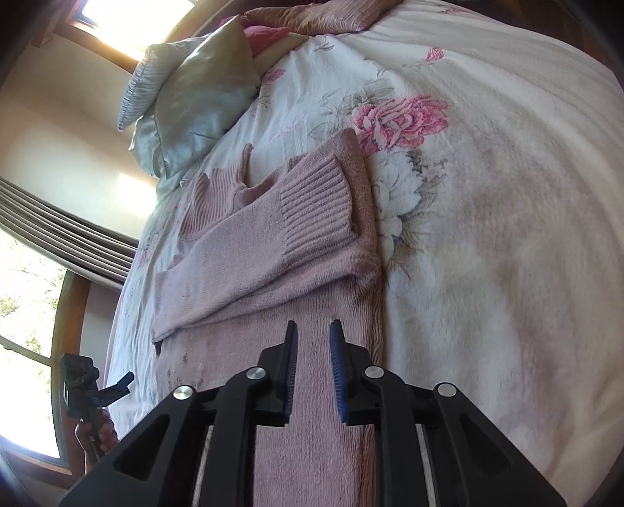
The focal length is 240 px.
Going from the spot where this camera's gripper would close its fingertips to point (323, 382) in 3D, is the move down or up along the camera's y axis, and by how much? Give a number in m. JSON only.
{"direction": "down", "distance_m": 0.045}

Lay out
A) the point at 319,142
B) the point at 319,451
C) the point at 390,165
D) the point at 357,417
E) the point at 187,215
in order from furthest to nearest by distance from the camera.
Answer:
the point at 187,215 > the point at 319,142 > the point at 390,165 > the point at 319,451 > the point at 357,417

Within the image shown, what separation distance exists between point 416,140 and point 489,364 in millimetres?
191

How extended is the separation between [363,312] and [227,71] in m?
0.756

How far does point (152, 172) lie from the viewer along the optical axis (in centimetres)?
82.9

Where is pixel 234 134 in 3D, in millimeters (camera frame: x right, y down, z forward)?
(-192, -328, 514)

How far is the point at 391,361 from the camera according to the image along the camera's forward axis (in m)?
0.139

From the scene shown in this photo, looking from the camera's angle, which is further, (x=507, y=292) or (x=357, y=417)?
(x=507, y=292)

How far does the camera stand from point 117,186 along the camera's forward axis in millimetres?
1321

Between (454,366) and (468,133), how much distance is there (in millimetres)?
185

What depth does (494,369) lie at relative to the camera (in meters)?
0.098

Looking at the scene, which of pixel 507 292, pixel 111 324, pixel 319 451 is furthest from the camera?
pixel 111 324

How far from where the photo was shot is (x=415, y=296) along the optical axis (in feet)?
0.474

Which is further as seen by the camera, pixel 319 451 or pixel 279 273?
pixel 279 273

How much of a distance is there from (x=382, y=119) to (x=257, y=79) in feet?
1.863

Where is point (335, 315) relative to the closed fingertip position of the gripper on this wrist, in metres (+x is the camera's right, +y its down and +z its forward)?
(0.016, -0.002, 0.038)

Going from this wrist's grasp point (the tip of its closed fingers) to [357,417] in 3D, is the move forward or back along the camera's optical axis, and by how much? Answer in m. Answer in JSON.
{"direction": "back", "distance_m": 0.065}

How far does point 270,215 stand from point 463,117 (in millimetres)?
222

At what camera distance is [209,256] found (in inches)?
12.25

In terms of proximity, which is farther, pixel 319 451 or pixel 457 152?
pixel 457 152

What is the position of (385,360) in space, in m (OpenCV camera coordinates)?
(0.048, 0.061, 0.141)

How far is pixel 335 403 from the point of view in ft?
0.469

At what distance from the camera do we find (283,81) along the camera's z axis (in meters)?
0.490

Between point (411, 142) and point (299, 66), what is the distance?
525 millimetres

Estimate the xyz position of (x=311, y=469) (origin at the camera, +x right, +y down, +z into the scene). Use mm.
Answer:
(0, 151, 131)

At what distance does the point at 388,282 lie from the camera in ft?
0.524

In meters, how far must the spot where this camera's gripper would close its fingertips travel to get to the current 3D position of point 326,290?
0.054
